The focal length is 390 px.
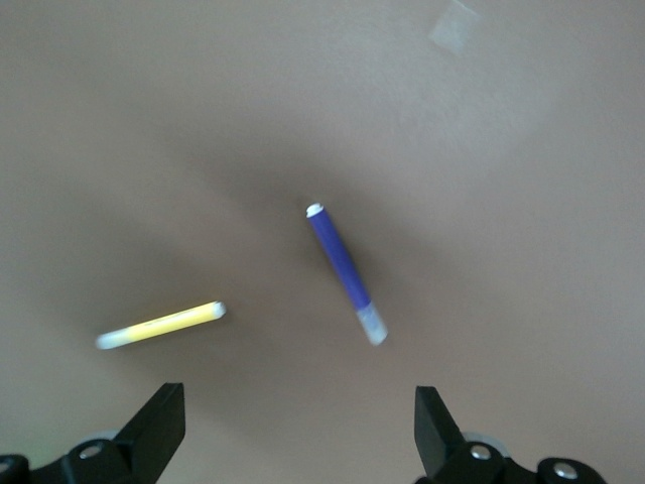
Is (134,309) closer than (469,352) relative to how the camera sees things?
No

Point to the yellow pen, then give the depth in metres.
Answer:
(162, 326), 0.368 metres

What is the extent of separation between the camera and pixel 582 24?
0.265m

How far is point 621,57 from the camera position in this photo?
26.8 cm

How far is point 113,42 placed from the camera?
306 millimetres

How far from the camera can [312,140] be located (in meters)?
0.310

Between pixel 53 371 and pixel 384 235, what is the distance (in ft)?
1.243

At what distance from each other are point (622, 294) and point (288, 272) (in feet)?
0.909

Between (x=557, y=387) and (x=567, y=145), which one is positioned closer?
(x=567, y=145)

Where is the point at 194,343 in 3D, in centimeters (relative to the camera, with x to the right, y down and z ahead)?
(-12.9, 9.5, 38.0)

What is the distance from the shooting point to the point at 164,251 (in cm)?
35.5

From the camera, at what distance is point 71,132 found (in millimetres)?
332

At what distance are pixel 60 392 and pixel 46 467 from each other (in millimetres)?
394

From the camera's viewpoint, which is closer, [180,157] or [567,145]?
[567,145]

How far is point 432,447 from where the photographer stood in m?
0.123

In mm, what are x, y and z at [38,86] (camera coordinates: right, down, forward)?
(-240, -134, 324)

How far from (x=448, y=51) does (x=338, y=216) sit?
0.482 feet

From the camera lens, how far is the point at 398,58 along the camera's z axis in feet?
0.937
